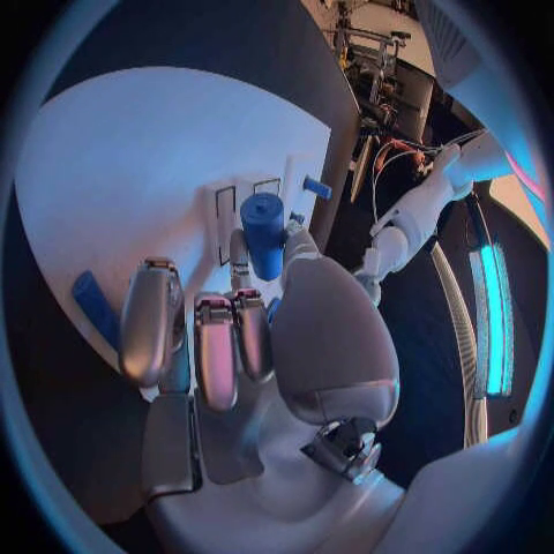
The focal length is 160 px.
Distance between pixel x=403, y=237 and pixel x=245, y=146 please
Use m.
0.354 m
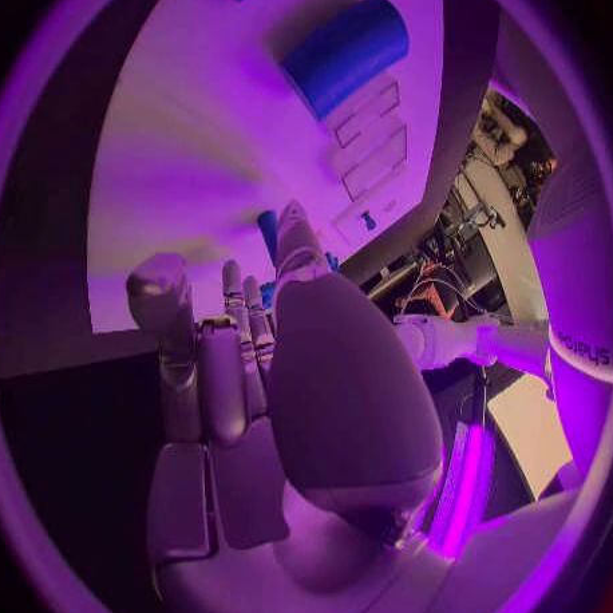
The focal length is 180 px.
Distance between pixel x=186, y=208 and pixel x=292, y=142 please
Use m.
0.081 m
